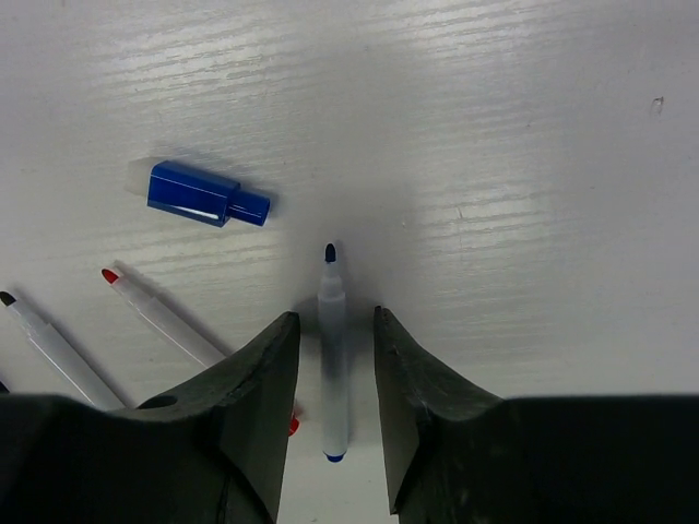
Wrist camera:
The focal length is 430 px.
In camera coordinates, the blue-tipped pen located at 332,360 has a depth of 151 millimetres.
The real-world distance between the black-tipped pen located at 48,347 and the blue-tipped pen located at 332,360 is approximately 104 millimetres.
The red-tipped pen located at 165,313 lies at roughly 149 millimetres from the camera.
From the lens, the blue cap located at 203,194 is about 120 millimetres away.
